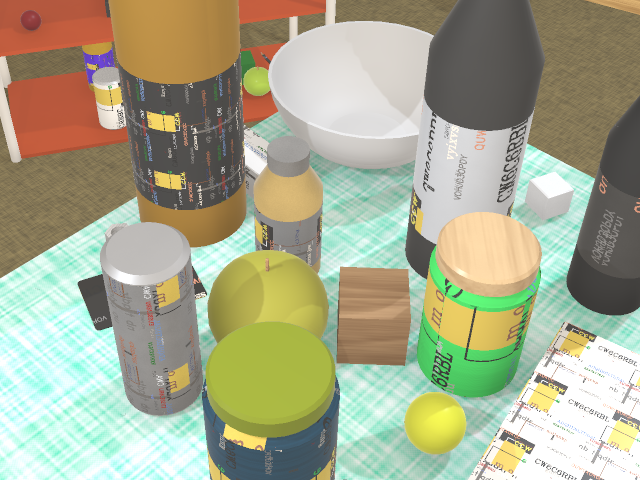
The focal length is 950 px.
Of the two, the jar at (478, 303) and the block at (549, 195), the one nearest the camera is the jar.
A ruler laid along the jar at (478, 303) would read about 127 mm.
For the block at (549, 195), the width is 39 mm.
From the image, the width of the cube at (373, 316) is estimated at 49 mm.
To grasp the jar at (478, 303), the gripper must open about 68 mm.
